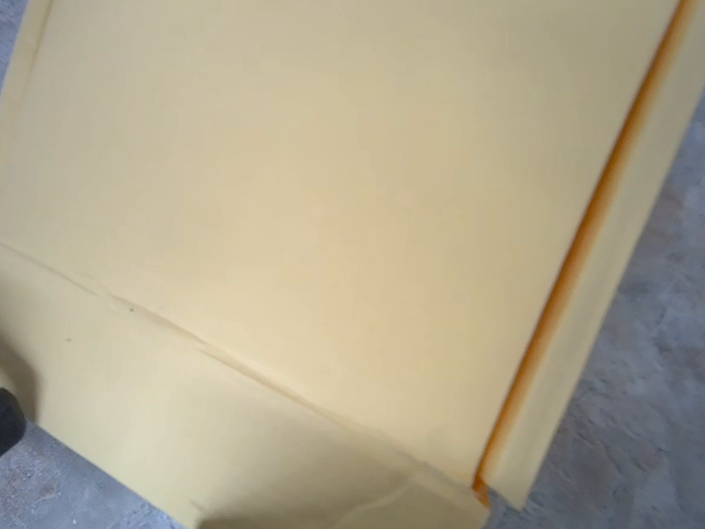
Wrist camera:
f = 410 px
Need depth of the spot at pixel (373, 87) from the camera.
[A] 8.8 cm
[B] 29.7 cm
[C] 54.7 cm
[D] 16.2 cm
[A]
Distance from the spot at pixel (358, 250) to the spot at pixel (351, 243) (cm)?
0.2 cm
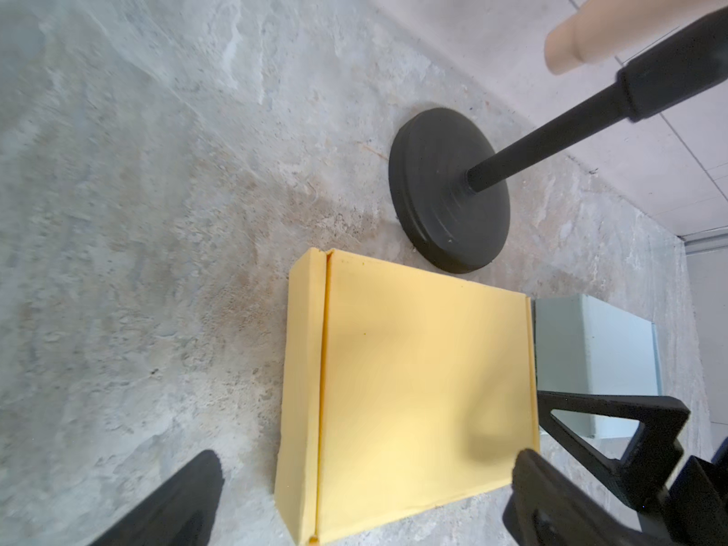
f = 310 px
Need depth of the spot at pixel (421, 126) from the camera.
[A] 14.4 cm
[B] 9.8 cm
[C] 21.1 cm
[C]
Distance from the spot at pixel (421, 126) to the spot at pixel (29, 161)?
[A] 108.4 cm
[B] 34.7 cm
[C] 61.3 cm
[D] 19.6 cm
[D]
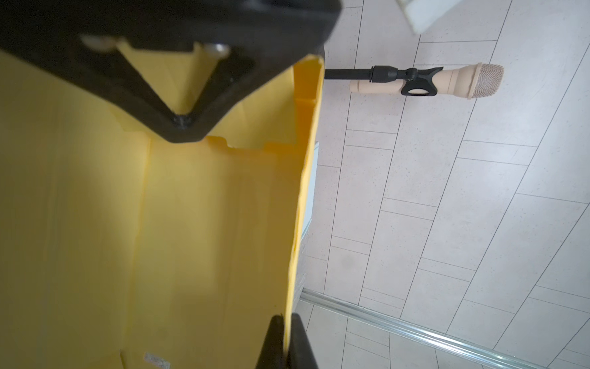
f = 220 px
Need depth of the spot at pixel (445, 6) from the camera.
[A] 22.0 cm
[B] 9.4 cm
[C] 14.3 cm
[B]
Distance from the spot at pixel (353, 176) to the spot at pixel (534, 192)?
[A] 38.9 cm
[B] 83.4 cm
[A]
